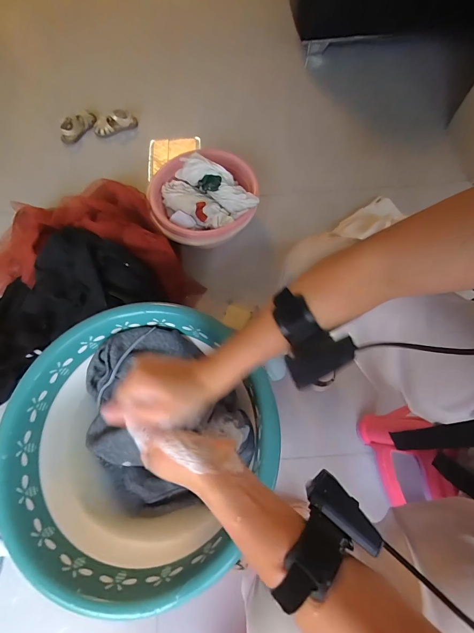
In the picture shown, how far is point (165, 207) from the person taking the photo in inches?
36.93

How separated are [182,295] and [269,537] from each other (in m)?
0.650

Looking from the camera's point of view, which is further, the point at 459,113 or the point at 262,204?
the point at 459,113

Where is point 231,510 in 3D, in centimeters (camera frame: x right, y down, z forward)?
(-0.4, 16.6, 26.8)

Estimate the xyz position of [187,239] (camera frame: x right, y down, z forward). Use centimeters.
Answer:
(-13.6, -21.2, 85.7)

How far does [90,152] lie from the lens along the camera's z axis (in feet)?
4.090

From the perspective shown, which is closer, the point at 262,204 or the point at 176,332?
the point at 176,332

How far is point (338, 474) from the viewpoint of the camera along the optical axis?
737mm

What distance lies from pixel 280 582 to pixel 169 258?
66.2 cm

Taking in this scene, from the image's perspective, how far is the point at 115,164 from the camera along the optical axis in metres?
1.307

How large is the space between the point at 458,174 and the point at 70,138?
136.5 cm

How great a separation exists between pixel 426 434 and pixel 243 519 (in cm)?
39.1

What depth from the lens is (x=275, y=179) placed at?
40.96 inches

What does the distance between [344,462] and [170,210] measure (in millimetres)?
827

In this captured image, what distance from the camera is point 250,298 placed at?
2.980 ft

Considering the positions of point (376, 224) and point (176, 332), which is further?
point (376, 224)

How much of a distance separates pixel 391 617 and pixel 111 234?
0.775 m

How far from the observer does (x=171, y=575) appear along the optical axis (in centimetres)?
37.8

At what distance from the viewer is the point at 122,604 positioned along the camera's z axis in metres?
0.354

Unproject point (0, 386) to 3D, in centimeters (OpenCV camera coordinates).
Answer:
(-59.2, 17.6, 77.8)

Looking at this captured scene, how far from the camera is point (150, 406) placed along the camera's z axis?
293mm

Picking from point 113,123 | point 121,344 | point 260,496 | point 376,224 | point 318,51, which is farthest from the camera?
point 318,51

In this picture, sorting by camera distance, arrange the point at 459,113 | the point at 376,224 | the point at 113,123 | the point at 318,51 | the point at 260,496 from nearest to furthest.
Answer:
the point at 260,496 → the point at 376,224 → the point at 113,123 → the point at 459,113 → the point at 318,51
